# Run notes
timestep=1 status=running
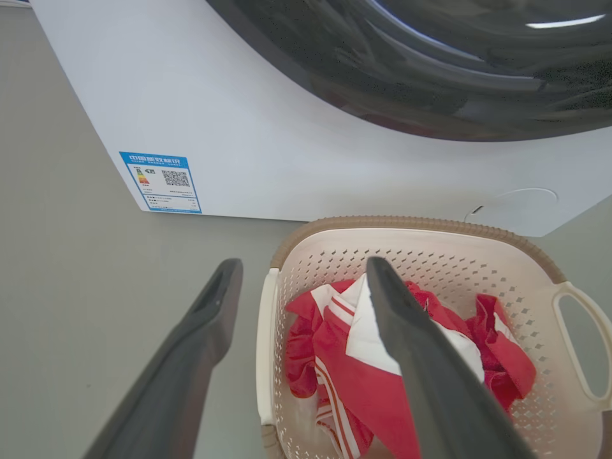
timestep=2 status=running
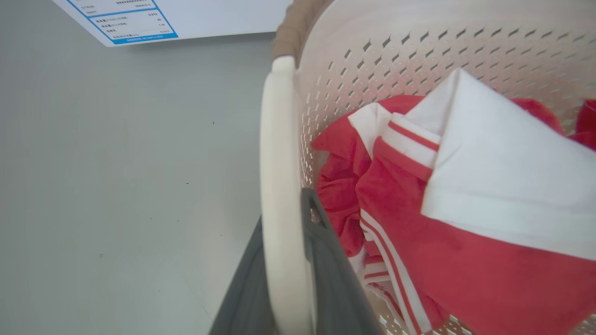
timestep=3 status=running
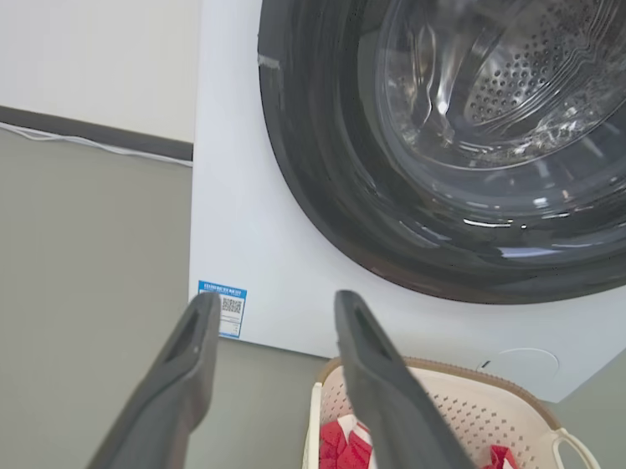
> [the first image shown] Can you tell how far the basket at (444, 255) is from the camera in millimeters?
332 mm
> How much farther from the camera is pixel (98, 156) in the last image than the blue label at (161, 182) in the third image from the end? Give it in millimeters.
587 mm
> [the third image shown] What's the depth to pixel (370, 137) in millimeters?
383 mm
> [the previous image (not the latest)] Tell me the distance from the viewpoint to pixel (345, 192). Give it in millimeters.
164 mm
